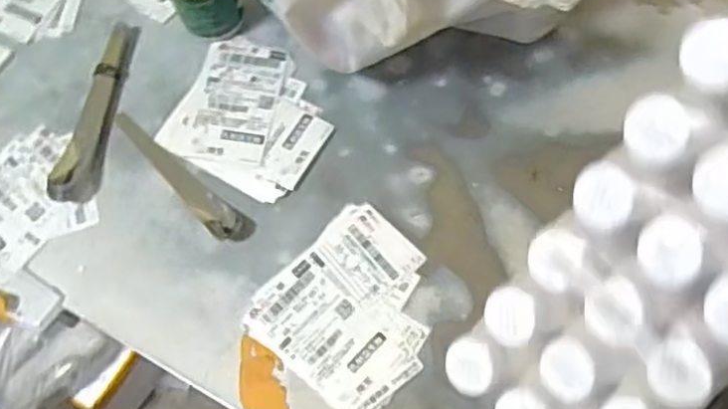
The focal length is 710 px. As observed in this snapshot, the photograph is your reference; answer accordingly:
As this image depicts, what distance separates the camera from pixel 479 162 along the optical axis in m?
0.690

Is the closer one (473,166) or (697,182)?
(697,182)

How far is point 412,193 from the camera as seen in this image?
68.5 cm

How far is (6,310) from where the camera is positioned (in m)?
0.678

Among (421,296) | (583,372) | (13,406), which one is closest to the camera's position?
(583,372)

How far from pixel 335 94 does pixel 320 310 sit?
0.218 meters

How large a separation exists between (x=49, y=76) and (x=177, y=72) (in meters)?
0.124

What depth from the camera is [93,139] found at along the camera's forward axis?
28.48 inches

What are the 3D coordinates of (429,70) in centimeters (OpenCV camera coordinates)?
(6.9, -13.9, 73.0)

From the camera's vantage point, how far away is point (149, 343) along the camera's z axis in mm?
657

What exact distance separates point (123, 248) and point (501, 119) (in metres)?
0.379

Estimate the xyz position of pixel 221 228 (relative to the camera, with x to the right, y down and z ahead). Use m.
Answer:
(-0.123, 0.021, 0.655)

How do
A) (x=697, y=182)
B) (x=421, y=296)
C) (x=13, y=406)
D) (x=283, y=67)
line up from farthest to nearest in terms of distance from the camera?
(x=13, y=406), (x=283, y=67), (x=421, y=296), (x=697, y=182)

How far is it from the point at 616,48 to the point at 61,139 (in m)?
0.564

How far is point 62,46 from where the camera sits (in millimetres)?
764

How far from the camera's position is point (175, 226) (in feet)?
2.288

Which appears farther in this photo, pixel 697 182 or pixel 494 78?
pixel 494 78

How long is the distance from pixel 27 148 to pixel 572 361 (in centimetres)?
55.5

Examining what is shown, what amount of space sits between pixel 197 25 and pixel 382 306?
0.332 m

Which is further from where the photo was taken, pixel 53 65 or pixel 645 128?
pixel 53 65

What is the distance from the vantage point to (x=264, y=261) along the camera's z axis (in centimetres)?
67.3

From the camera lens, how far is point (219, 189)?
699mm

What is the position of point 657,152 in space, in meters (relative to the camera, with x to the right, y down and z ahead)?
(0.172, -0.030, 0.399)
